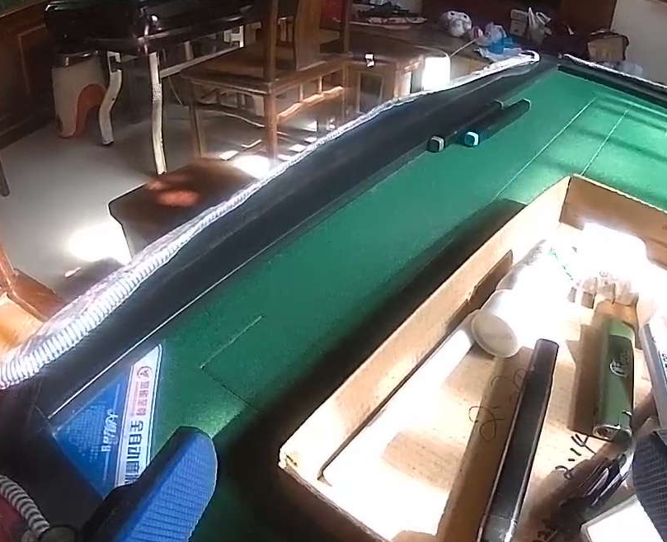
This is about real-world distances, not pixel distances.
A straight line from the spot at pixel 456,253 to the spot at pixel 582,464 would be 16.9 cm long.
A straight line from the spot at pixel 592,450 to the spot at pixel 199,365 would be 20.4 cm long.
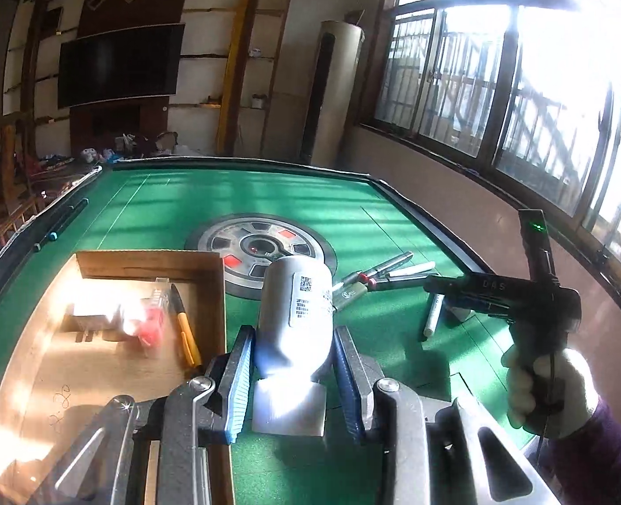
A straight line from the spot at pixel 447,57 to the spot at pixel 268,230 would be 176.7 cm long.
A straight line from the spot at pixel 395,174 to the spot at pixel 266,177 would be 127.4 cm long.
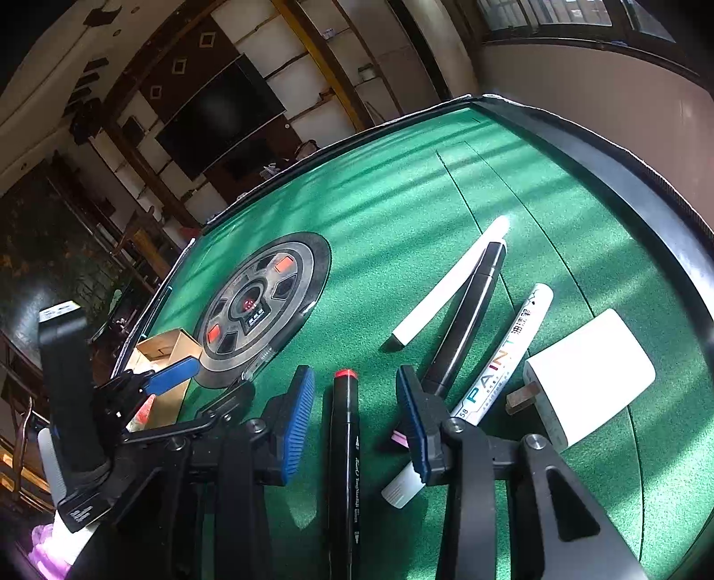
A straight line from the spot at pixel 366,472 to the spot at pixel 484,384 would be 8.0 cm long.
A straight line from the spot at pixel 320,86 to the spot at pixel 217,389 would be 239.1 cm long.
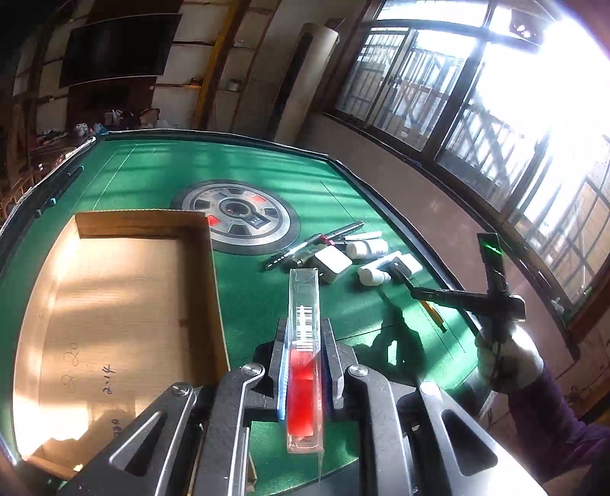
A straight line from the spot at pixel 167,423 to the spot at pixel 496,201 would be 136.8 cm long.
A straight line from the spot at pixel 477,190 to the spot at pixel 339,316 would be 120.8 cm long.
